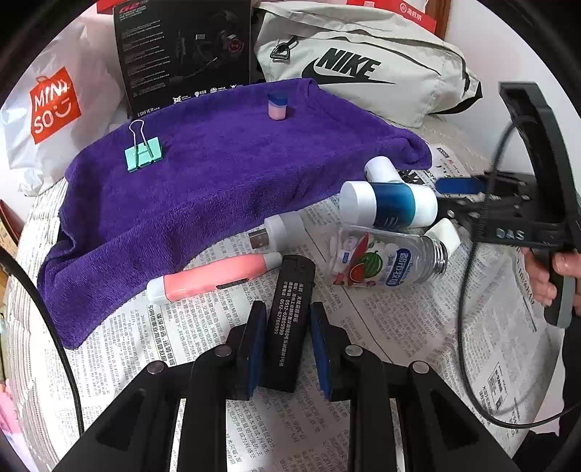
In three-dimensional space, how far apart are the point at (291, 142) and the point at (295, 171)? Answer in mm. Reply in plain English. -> Taking depth into account, the point at (291, 142) and the point at (295, 171) are 96 mm apart.
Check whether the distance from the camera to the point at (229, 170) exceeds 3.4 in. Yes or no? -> Yes
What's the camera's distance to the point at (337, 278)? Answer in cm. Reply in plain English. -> From the viewpoint of this photo, the point at (337, 278) is 12.8 cm away.
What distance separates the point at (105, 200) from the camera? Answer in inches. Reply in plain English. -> The distance between the lens and the point at (105, 200) is 6.4 in.
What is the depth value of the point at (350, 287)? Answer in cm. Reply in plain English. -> The estimated depth of the point at (350, 287) from the camera is 13.8 cm.
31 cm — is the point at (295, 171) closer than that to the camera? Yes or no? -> Yes
